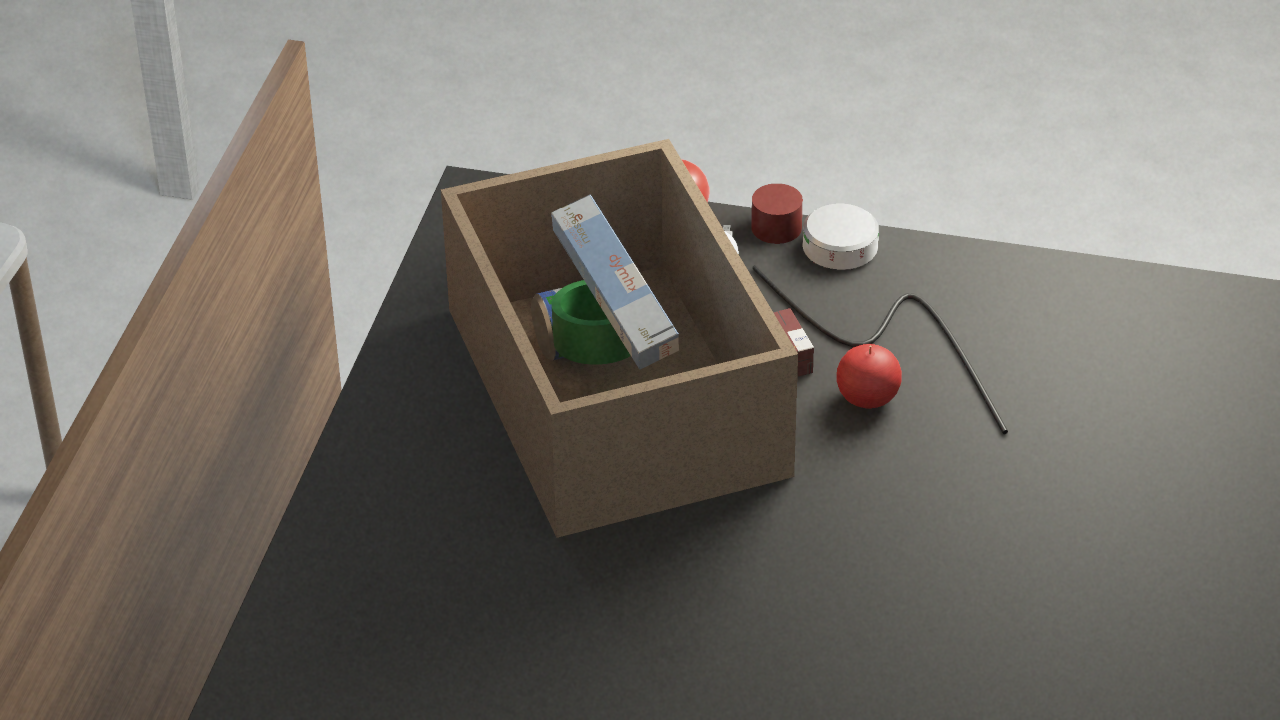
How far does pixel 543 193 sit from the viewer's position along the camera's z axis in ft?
10.467

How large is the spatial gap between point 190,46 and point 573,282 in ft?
5.683

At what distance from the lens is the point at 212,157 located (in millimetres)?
4604

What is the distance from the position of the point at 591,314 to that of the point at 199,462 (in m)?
0.479

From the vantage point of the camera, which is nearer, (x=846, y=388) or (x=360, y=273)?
(x=846, y=388)

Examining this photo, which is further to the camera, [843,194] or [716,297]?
[843,194]

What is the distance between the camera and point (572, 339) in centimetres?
307.1

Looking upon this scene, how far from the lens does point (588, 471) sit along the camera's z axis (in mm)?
2954

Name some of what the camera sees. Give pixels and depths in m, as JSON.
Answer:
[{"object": "can", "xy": [840, 236], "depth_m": 3.303}, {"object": "cylinder", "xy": [777, 213], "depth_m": 3.324}]

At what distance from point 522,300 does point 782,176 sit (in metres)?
1.340

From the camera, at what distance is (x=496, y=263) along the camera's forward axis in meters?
3.231

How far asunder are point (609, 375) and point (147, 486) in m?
0.505

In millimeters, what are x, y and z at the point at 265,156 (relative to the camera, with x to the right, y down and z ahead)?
(-423, -230, 3331)

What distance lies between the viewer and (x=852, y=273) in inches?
130.26

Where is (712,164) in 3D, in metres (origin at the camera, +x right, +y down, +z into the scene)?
(0.113, -0.303, 4.575)

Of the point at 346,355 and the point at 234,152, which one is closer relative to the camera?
the point at 234,152

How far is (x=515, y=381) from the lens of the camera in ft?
9.889

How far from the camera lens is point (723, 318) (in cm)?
312.9
